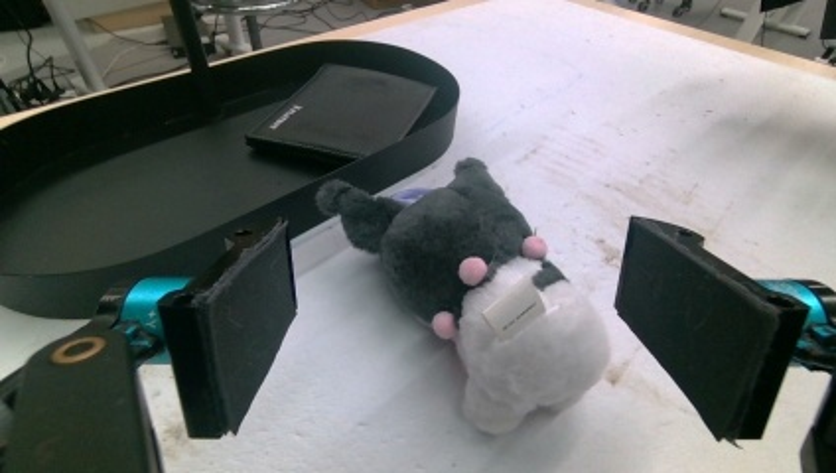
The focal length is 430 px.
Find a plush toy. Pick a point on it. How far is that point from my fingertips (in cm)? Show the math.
Where the fingertips would meet: at (454, 265), depth: about 11.4 cm
Plush toy: at (474, 278), depth: about 15.3 cm
Forward = object depth - fingertip depth = 15.3 - 11.4 = 3.9 cm
Right of the fingertips: about 1.0 cm
Down from the fingertips: about 0.8 cm
Total distance = sqrt(forward^2 + right^2 + down^2) = sqrt(3.9^2 + 1.0^2 + 0.8^2) = 4.1 cm
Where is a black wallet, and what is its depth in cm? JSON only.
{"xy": [355, 109], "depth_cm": 29.7}
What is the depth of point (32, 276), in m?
0.165
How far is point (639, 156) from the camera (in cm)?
30.5
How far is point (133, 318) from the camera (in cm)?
7.6
